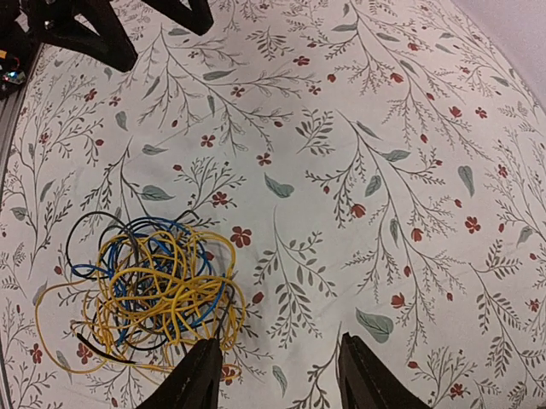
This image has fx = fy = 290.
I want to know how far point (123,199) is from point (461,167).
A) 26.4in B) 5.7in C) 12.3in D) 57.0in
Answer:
C) 12.3in
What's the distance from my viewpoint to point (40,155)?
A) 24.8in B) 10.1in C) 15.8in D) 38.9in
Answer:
B) 10.1in
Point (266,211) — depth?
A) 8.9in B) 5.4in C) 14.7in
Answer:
A) 8.9in
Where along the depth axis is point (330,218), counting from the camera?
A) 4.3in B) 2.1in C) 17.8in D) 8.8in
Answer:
D) 8.8in
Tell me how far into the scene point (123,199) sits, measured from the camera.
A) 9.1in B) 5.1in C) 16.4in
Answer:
A) 9.1in
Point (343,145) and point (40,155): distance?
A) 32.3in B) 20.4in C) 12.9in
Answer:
C) 12.9in
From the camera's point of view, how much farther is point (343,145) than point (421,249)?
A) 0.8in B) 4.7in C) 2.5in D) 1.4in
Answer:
D) 1.4in
